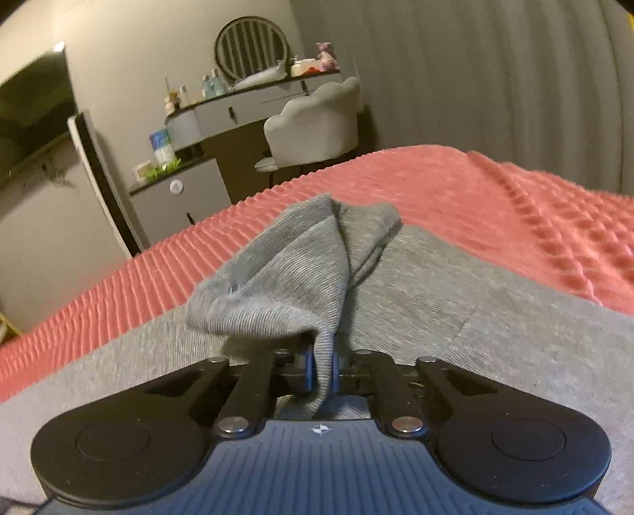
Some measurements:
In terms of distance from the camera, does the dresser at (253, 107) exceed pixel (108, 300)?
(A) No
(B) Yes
(B)

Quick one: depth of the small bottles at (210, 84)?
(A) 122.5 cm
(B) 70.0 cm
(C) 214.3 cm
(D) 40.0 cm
(A)

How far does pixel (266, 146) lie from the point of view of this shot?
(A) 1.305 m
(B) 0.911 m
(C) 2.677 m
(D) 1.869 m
(A)

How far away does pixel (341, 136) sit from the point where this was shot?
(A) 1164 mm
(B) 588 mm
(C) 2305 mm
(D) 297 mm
(A)

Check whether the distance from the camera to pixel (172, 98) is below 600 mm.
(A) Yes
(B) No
(B)

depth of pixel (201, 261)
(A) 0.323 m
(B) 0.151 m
(A)

